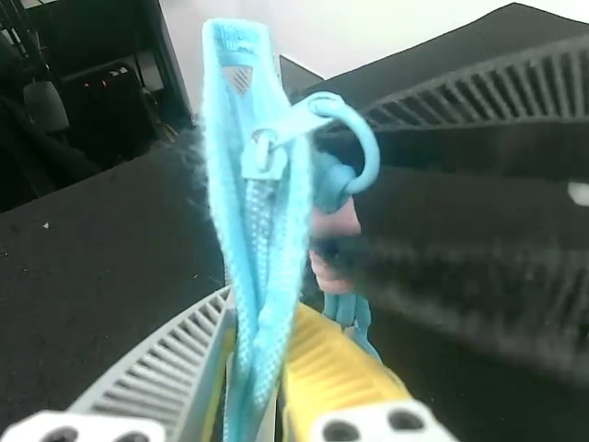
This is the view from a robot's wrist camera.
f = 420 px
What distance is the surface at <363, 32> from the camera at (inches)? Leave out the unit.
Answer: 36.5
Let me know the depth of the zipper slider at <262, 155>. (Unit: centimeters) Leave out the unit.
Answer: 10.0
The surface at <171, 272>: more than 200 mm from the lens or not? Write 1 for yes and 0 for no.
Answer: 1
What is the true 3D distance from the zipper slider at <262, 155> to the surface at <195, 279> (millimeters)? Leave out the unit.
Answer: 254
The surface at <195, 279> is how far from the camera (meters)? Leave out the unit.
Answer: 0.335
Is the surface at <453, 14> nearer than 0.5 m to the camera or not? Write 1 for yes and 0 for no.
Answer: 0
